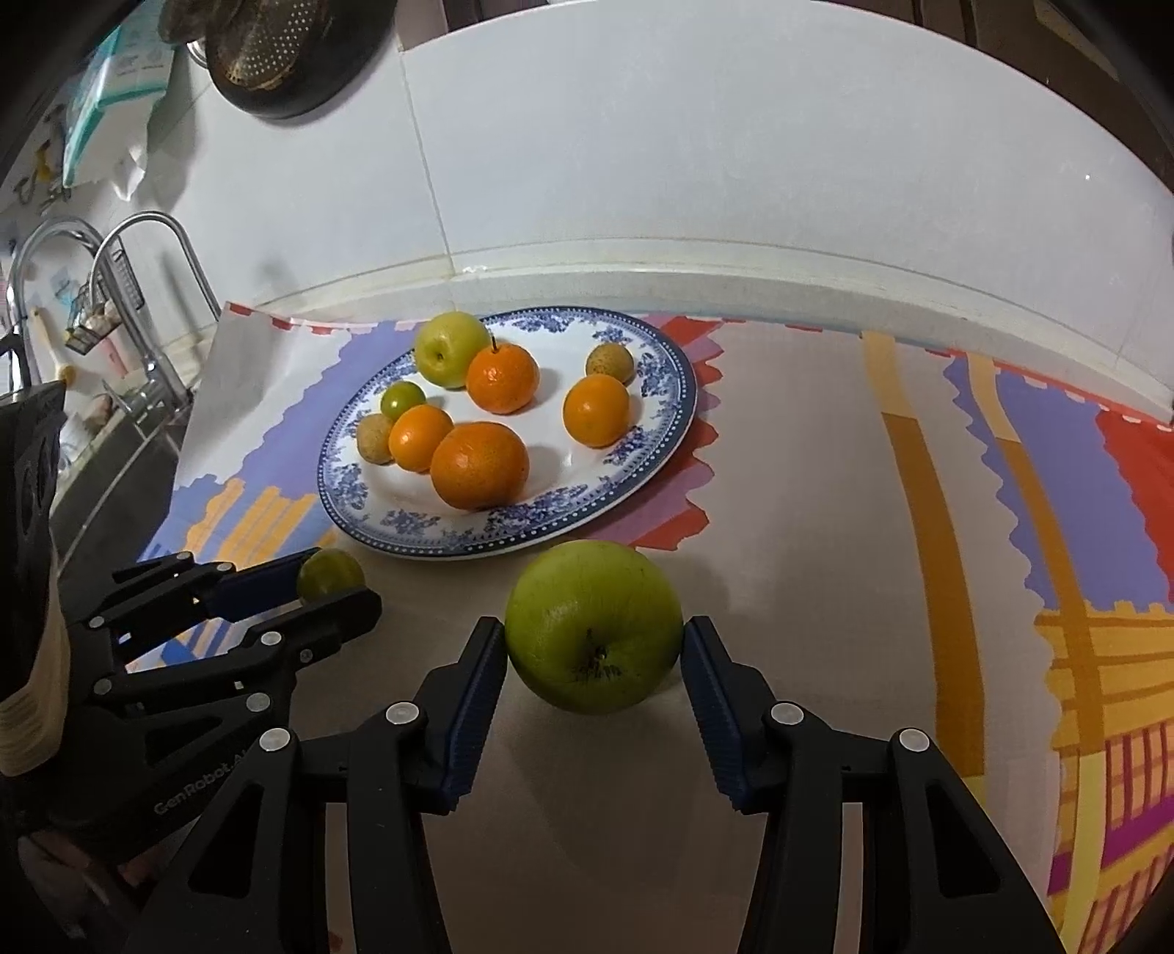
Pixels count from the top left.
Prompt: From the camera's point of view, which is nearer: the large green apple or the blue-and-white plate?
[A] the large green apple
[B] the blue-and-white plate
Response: [A]

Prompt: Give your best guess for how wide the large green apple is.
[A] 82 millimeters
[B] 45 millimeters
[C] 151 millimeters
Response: [B]

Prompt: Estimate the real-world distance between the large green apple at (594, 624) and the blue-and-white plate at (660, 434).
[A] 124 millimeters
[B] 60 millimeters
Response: [A]

